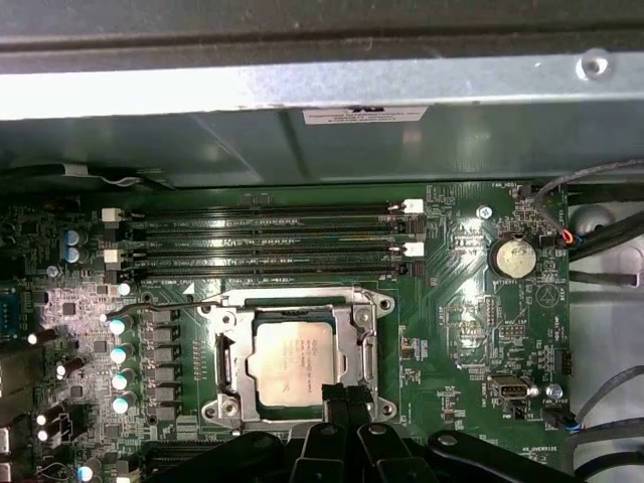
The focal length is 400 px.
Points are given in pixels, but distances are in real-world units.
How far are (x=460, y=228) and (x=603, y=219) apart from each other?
0.277 ft

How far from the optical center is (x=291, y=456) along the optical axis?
4.16 inches

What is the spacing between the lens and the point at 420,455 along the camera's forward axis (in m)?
0.108

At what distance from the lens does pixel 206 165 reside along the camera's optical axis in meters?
0.171

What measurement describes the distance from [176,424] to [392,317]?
0.424ft

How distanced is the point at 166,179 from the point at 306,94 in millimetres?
160

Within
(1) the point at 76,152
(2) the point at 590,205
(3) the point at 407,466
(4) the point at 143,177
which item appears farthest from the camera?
(2) the point at 590,205

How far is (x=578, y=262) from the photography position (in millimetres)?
220

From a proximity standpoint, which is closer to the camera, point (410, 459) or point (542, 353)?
point (410, 459)

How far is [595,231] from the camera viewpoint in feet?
0.703

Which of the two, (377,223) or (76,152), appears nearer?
(76,152)

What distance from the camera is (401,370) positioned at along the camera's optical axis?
209 millimetres

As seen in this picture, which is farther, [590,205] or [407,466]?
[590,205]

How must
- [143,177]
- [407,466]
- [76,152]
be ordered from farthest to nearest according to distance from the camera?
[143,177], [76,152], [407,466]

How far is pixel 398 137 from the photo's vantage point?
0.403 ft

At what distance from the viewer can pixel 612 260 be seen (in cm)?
22.1

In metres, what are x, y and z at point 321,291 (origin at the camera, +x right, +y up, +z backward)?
(0.000, -0.023, -0.207)

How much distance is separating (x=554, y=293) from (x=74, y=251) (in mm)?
250

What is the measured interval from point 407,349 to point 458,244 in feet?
0.201

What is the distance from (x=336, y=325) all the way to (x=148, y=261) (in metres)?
0.104

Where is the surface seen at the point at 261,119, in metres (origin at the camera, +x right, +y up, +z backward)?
(-0.015, 0.032, -0.099)

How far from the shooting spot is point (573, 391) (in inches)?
8.62

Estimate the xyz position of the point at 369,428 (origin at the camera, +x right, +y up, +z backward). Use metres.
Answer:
(0.014, -0.053, -0.116)
